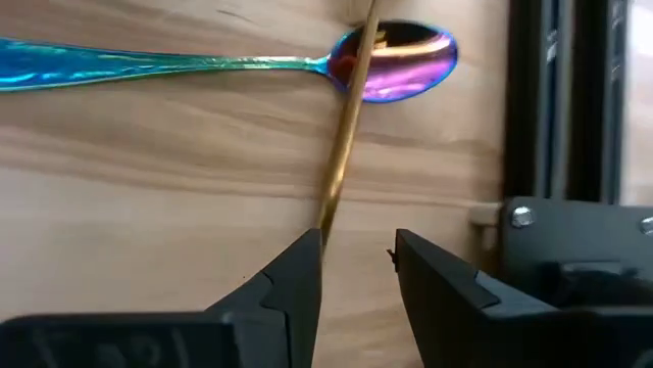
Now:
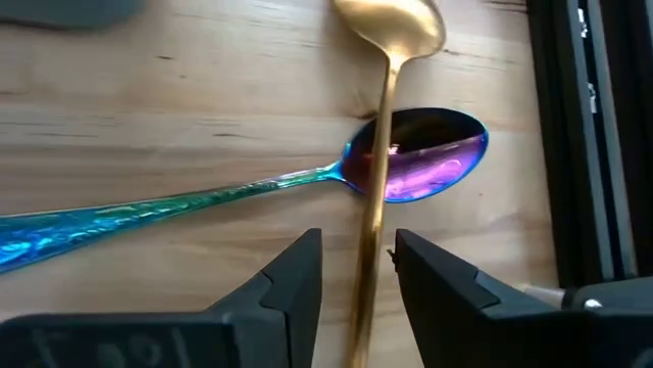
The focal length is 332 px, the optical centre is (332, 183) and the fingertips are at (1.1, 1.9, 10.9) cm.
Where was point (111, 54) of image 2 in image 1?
out of view
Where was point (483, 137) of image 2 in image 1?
[454, 52]
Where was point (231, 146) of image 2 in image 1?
[231, 24]
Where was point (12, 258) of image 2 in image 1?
[18, 80]
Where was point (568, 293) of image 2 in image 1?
[506, 206]
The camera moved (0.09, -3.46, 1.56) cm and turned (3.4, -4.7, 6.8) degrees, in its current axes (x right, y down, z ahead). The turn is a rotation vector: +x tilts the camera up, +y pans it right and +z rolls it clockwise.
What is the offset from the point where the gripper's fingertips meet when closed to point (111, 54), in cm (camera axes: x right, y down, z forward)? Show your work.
In image 1: out of view, so can't triangulate
Depth ≈ 10.4 cm
Right of the camera = (x - centre x) * depth / focal length = (111 - 332) * 10.4 / 332 = -6.9 cm
Down from the camera = (y - centre y) * depth / focal length = (54 - 183) * 10.4 / 332 = -4.0 cm
Offset = (right, down, depth) - fingertips = (-6.9, -4.0, 10.4) - (1.1, 1.9, 10.9) = (-8.0, -5.9, -0.5) cm
Between the fingers? no
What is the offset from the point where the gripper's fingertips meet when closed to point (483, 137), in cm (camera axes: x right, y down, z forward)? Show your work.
In image 1: (454, 52)
Lens distortion: small
Without the rotation = (454, 52) rotated by (-3.4, 4.7, -6.8) degrees = (467, 55)
Disparity in y = 55 - 137 = -82 px
Pixels from centre = 55 - 183 = -128 px
Depth = (focal length * move down - pixels from centre * move ahead) / disparity = (332 * (-3.46) - (-128) * 1.56) / (-82) = (-1148.72 - (-199.68)) / (-82) = -949.04 / (-82) = 11.6 cm
Right of the camera = (x - centre x) * depth / focal length = (483 - 332) * 11.6 / 332 = 5.3 cm
Down from the camera = (y - centre y) * depth / focal length = (137 - 183) * 11.6 / 332 = -1.6 cm
Offset = (right, down, depth) - fingertips = (5.3, -1.6, 11.6) - (1.1, 1.9, 10.9) = (4.2, -3.5, 0.7) cm
Between the fingers? no
